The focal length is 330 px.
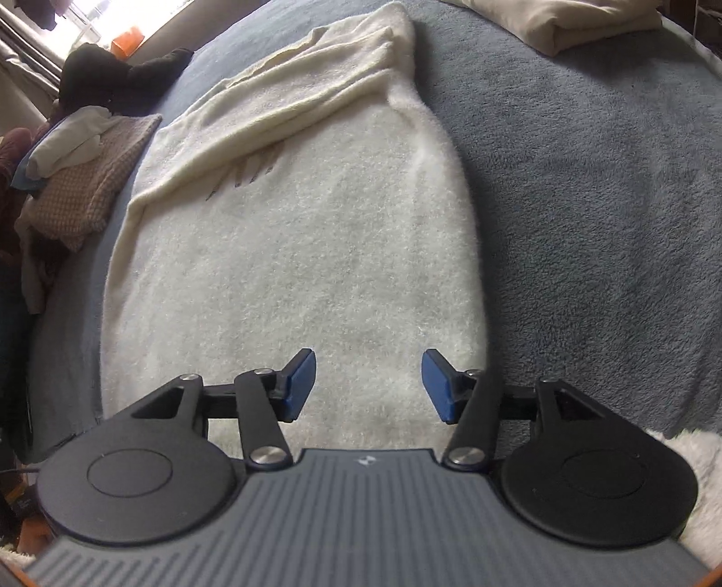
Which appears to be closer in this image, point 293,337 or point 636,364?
point 636,364

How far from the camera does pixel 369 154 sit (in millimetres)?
255

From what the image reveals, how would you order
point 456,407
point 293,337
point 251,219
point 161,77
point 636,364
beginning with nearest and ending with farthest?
1. point 456,407
2. point 636,364
3. point 293,337
4. point 251,219
5. point 161,77

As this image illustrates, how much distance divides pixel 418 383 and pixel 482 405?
105 mm

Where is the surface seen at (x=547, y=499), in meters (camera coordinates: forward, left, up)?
(0.042, -0.030, -0.036)

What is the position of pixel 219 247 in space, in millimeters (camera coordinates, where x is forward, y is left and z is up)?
(291, 135, 30)

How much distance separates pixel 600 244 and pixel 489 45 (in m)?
0.24

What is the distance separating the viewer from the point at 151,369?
0.910ft

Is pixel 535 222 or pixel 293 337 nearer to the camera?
pixel 535 222

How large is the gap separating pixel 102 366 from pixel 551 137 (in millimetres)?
526

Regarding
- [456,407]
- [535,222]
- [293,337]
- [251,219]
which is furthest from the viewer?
[251,219]

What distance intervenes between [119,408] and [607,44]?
26.21 inches

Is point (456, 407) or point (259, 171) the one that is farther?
point (259, 171)

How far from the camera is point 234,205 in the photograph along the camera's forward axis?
30.4 cm

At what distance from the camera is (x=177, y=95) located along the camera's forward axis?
0.62m

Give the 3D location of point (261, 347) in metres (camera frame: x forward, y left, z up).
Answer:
(0.231, 0.075, -0.048)

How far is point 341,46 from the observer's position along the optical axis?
12.46 inches

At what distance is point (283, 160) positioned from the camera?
0.980ft

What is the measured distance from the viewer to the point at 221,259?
0.28 m

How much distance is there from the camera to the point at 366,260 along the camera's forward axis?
0.22m

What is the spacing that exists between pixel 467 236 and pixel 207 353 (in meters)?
0.22

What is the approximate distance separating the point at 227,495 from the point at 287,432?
16.7cm

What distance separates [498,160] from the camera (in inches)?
8.43
